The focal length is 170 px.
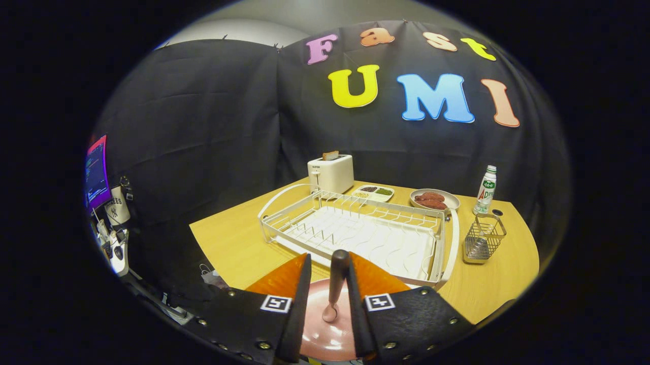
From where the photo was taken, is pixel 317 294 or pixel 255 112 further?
pixel 255 112

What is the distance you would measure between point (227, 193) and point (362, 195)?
849mm

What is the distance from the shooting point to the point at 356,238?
0.381 m

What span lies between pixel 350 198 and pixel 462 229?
366mm

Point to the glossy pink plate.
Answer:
(325, 339)

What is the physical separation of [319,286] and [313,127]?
0.997 m

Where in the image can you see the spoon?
[336,284]

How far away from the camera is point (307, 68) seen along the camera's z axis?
0.880 metres

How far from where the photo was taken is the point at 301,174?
3.806 feet

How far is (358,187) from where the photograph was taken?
0.809 metres

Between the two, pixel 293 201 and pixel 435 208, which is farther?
pixel 293 201

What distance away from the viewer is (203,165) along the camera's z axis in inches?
30.99

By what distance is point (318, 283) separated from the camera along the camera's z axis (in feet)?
0.738

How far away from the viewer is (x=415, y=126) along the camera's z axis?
681mm

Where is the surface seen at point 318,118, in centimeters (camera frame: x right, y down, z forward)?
(-6.9, -50.8, 95.2)

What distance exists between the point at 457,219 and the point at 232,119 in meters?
1.207

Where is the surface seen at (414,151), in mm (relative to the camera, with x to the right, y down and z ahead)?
(412, -212, 716)

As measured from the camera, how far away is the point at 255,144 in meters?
1.024

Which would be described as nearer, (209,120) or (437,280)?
(437,280)
